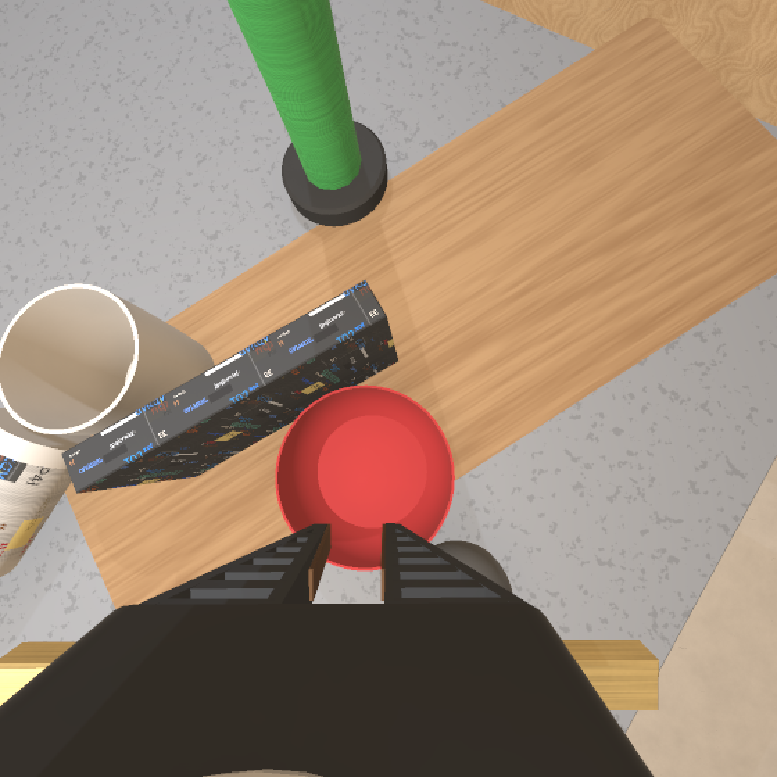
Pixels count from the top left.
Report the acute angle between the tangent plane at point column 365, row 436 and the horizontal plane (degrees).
0 deg.
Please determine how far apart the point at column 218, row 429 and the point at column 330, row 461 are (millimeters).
96 mm.
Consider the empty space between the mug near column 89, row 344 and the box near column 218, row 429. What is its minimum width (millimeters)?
13 mm.
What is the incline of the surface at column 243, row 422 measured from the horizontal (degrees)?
90 deg.
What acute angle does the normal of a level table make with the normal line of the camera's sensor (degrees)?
10 deg.
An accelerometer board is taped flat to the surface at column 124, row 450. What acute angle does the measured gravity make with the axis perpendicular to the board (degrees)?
0 deg.
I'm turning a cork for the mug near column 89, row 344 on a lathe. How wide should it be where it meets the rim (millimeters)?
87 mm.
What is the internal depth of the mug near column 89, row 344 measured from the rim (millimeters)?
91 mm.
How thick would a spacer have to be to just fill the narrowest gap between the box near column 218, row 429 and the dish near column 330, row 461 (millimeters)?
5 mm.
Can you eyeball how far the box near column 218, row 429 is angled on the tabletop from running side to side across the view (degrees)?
29 deg.
